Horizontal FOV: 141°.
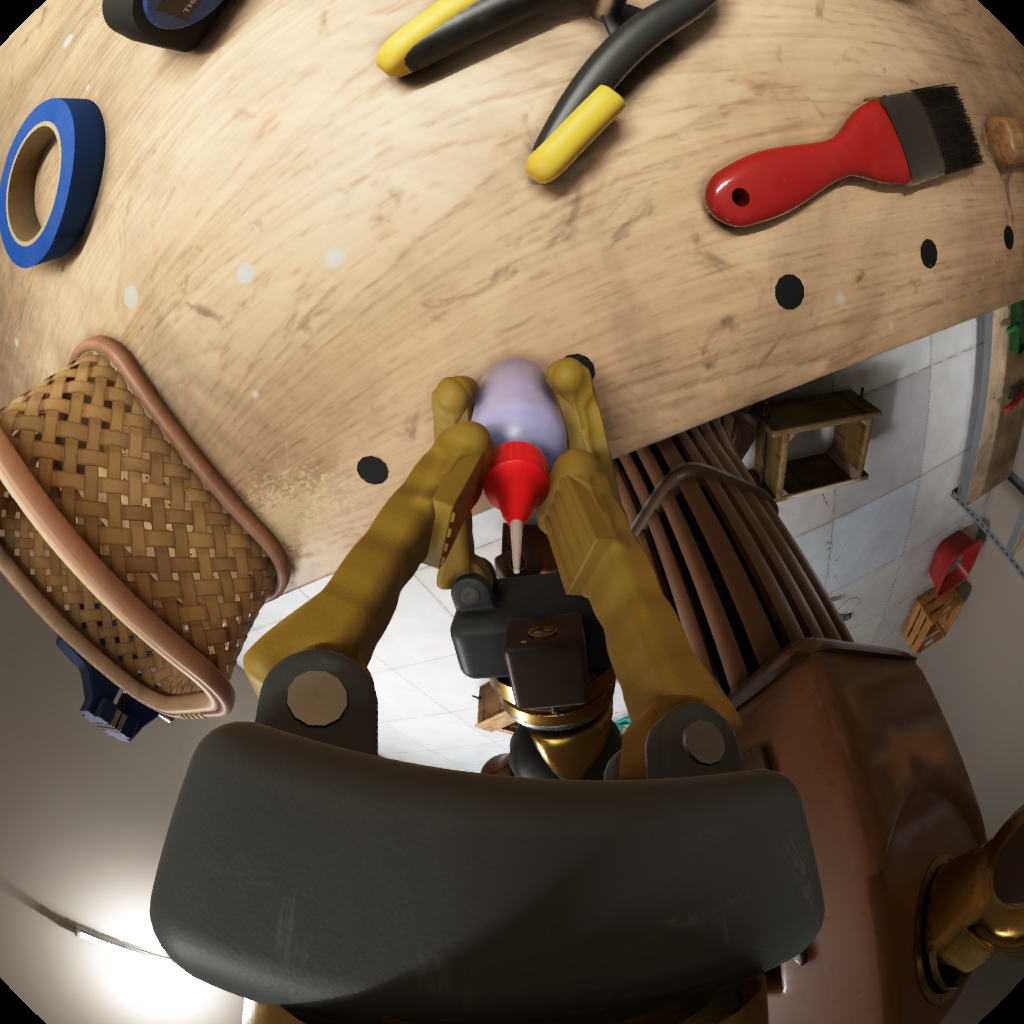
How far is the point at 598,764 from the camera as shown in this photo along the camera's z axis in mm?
200

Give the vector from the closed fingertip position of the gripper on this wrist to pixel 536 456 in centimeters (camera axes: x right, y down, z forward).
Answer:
(0.6, -0.5, -0.9)

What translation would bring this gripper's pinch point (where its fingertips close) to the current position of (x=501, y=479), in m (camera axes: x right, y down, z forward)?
(-0.004, 0.003, -0.013)

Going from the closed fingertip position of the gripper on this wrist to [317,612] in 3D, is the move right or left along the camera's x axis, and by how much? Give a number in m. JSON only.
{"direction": "left", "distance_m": 0.035}

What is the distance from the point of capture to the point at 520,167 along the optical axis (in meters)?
0.13

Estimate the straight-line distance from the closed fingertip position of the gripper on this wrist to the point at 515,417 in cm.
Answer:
2.0

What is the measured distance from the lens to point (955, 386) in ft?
2.84

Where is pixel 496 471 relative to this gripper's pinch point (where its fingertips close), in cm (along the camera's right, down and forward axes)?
(-0.6, 0.0, -1.3)

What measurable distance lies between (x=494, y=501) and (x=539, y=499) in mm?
14

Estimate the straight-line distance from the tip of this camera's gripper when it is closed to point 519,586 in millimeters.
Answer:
83

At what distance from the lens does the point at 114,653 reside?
20.9 centimetres

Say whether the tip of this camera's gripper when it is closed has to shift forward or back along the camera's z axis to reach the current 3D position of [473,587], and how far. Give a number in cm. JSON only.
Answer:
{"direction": "forward", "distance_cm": 4.7}

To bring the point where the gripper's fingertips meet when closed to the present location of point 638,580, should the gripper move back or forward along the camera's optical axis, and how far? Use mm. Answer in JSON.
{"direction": "back", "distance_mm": 39}

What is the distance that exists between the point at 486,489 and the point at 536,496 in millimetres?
16

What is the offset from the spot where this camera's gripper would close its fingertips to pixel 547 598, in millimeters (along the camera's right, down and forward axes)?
(15, 52, 51)

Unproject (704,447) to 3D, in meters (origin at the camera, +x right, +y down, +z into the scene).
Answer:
(0.302, -0.101, 0.602)

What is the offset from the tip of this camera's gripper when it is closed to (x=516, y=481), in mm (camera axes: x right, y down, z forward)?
(0, 3, -15)

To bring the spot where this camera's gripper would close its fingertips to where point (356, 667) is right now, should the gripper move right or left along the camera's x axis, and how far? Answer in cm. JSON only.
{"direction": "left", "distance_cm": 2.5}

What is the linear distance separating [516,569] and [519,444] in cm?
4.5

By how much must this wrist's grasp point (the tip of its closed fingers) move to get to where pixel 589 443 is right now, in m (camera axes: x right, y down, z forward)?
(0.029, -0.015, 0.025)
